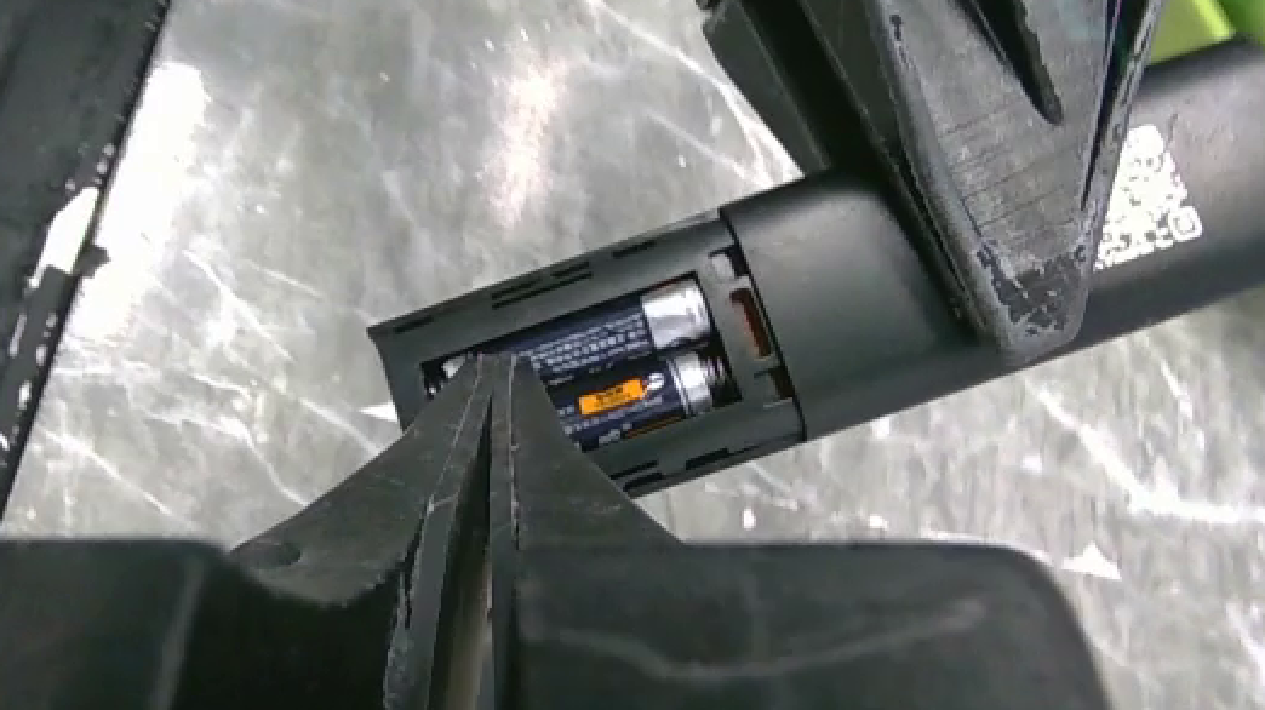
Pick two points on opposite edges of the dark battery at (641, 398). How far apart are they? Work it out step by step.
Real size ≈ 1.0 cm
Opposite edges: (631, 365), (651, 430)
Apparent size = √((651 - 631)² + (430 - 365)²) = 68 px
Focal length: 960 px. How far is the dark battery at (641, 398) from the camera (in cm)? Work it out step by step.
Distance from the camera = focal length × real size / apparent size = 960 × 1.0 / 68 = 14.1 cm
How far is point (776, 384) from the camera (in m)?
0.143
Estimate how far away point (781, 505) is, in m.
0.369
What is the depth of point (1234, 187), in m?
0.146
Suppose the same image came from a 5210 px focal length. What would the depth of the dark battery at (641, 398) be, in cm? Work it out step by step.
Distance from the camera = focal length × real size / apparent size = 5210 × 1.0 / 68 = 76.6 cm
